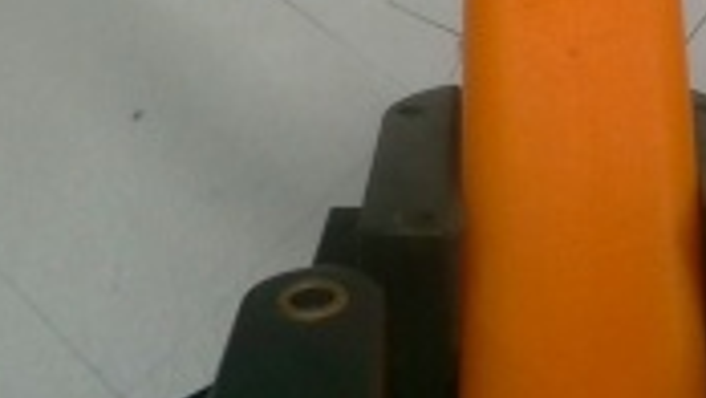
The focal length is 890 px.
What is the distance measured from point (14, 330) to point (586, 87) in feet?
0.50

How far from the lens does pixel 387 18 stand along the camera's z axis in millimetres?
224

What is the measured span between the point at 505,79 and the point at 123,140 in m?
0.15

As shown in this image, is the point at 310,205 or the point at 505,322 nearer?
the point at 505,322

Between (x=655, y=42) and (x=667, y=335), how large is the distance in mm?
29

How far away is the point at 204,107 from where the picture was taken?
0.22 metres

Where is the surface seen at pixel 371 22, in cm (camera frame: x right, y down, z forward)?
(0.5, -4.5, 22.4)

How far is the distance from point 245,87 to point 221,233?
38 millimetres

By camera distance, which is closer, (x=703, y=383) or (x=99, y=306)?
(x=703, y=383)

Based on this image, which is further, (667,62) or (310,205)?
(310,205)

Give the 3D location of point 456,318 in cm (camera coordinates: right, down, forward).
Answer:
(0.9, 1.1, 8.0)

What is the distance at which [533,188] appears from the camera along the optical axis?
82 millimetres

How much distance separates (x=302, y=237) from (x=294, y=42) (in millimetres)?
53

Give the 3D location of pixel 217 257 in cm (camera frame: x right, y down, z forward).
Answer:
(-2.9, 1.2, 20.0)

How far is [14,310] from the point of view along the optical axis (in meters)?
0.20

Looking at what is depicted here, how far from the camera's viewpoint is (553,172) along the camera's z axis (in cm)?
8.2

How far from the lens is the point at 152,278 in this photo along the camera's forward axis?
0.20 metres

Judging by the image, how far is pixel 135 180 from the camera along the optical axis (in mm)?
211

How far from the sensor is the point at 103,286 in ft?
0.66

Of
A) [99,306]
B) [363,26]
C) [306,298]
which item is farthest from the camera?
[363,26]

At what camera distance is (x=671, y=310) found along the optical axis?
0.08 m

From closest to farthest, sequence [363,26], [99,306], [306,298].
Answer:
[306,298] < [99,306] < [363,26]

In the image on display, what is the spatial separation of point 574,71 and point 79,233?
147 mm
